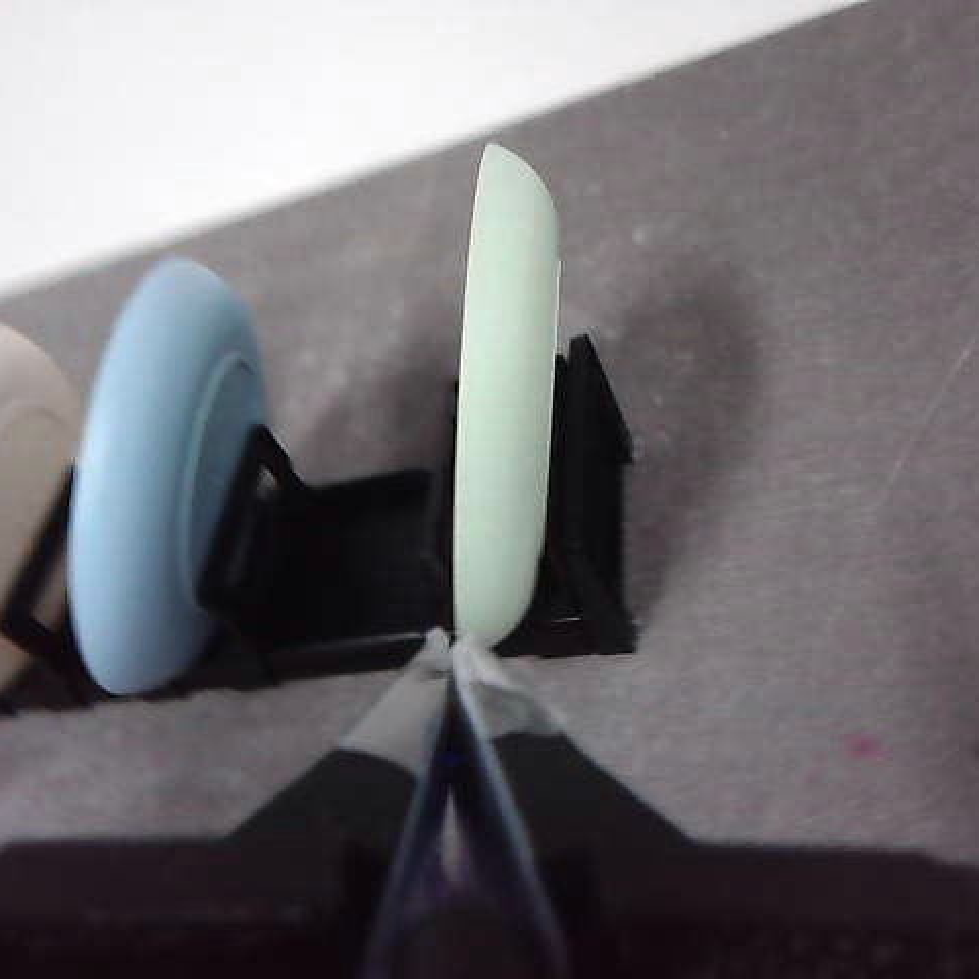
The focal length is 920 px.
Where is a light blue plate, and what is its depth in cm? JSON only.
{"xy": [176, 406], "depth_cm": 36.1}
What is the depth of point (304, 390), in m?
0.62
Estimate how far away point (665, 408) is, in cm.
47.9
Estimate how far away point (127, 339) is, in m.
0.35
